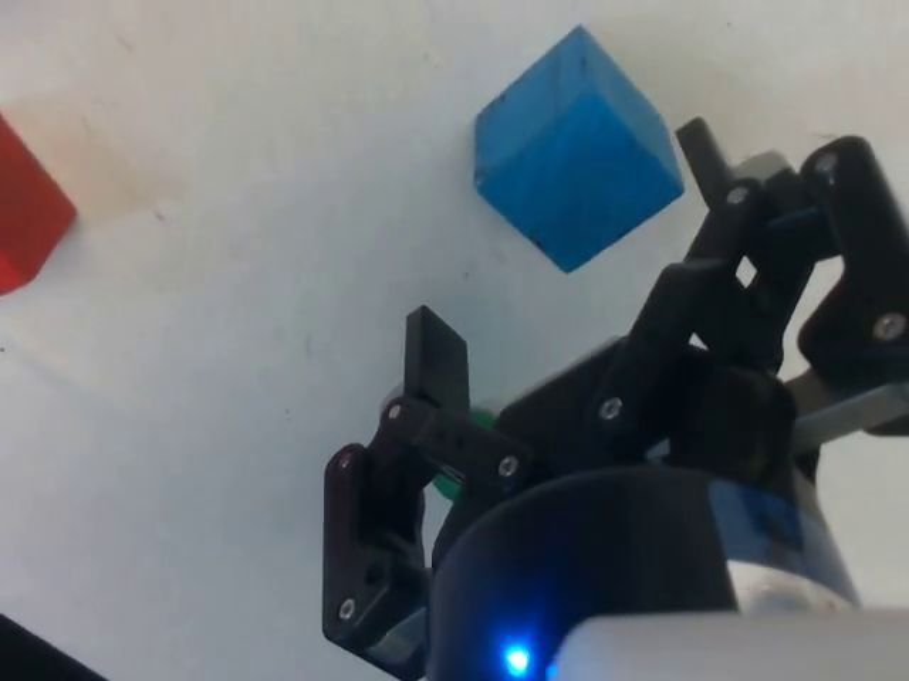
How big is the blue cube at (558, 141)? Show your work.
True span ≈ 6.7 cm
Edges: (510, 85), (633, 228)
Span in pixels = sqrt((633 - 510)^2 + (228 - 85)^2) = 189 px
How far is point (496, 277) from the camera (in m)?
0.363
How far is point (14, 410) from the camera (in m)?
0.419
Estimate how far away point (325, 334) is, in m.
0.385
